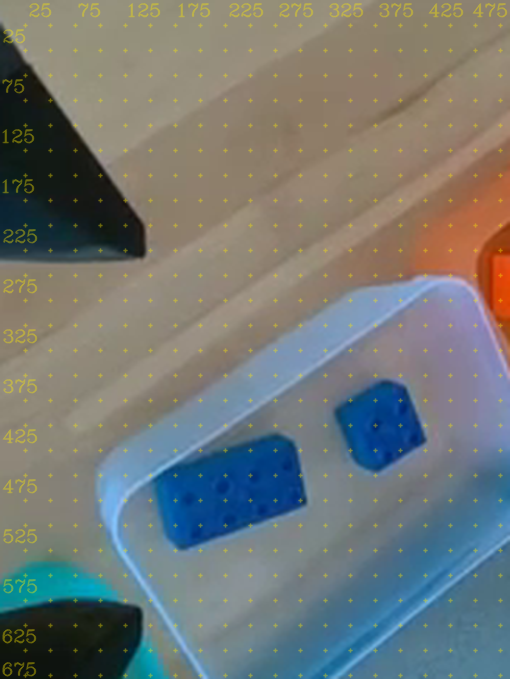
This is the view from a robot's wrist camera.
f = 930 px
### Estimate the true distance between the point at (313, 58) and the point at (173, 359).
Around 155 millimeters, point to point.

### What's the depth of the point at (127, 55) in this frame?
398 millimeters, roughly.

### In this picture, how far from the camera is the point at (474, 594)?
It's about 1532 millimeters away.

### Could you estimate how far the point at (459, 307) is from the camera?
Around 412 millimeters.

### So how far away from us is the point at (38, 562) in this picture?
Roughly 408 millimeters from the viewpoint.

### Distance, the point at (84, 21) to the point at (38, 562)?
Just about 234 millimeters.

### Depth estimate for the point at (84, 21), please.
Maybe 388 millimeters.

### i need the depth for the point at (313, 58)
The point at (313, 58) sits about 433 millimeters away.

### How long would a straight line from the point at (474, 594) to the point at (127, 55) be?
Straight line: 1323 millimeters.

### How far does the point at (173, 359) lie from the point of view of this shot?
The point at (173, 359) sits about 424 millimeters away.

